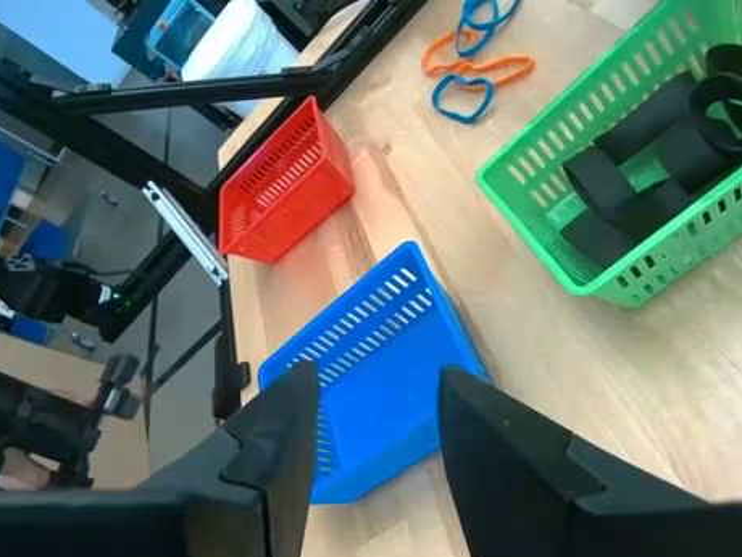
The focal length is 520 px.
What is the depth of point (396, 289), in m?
0.35
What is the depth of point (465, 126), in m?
0.42
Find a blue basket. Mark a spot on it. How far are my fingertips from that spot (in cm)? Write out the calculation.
Where the fingertips would meet: pixel (382, 383), depth: about 10.9 cm
Blue basket: pixel (383, 339), depth: about 37.6 cm
Forward = object depth - fingertip depth = 37.6 - 10.9 = 26.7 cm
Right of the fingertips: about 2.6 cm
Down from the fingertips: about 1.4 cm
Total distance = sqrt(forward^2 + right^2 + down^2) = sqrt(26.7^2 + 2.6^2 + 1.4^2) = 26.9 cm
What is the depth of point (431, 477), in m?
0.31
